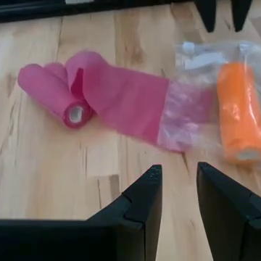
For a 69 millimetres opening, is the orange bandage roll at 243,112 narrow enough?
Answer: Yes
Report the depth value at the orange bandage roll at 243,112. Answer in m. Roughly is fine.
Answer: Approximately 0.23 metres
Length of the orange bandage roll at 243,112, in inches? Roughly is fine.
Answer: Approximately 4 inches
